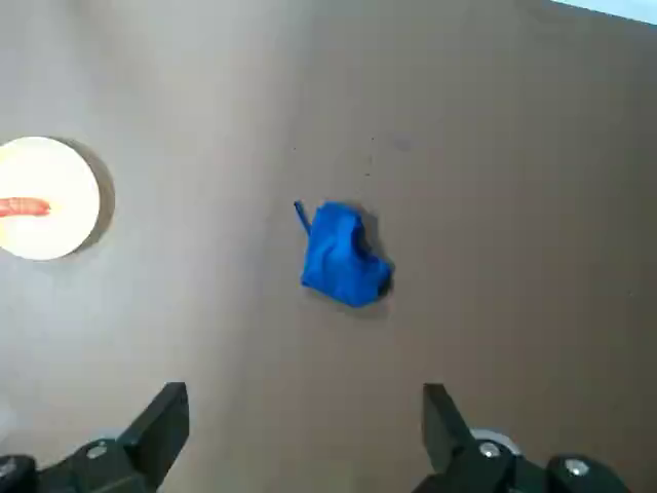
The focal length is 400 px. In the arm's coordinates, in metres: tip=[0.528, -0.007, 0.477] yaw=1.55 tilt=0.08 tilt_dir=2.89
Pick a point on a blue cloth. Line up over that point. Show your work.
Blue cloth: at (350, 274)
Where the gripper would land: (320, 272)
Error right in the picture: about 0.044 m
Error up in the picture: about -0.003 m
Picture right, in the arm's axes = (cos(yaw), sin(yaw)) = (cos(1.55), sin(1.55)) = (0.021, 1.000)
Picture up, in the arm's axes = (-sin(yaw), cos(yaw)) = (-1.000, 0.021)
Move = error right * picture right + error up * picture up = 0.044 * (0.021, 1.000) + (-0.003) * (-1.000, 0.021) = (0.004, 0.044) m
Goal = tip + move = (0.528, -0.007) + (0.004, 0.044) = (0.532, 0.037) m
Distance to move = sqrt(0.004^2 + 0.044^2) = 0.044 m
Lined up already (within 0.02 m)? 0.044 >= 0.02, so no
